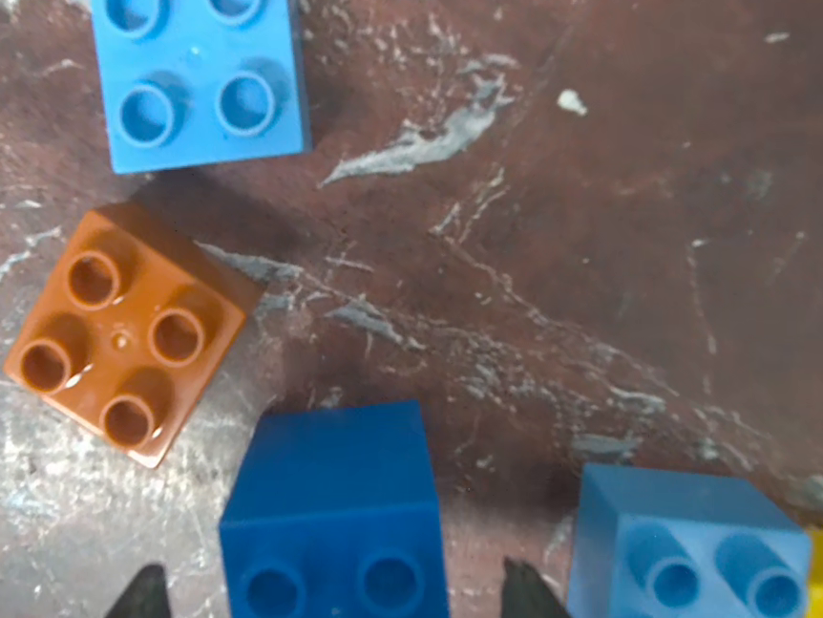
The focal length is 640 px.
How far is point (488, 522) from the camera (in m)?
0.13
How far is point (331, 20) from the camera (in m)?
0.12
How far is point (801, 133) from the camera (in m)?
0.12
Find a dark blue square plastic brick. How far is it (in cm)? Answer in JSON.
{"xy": [329, 491], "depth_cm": 9.7}
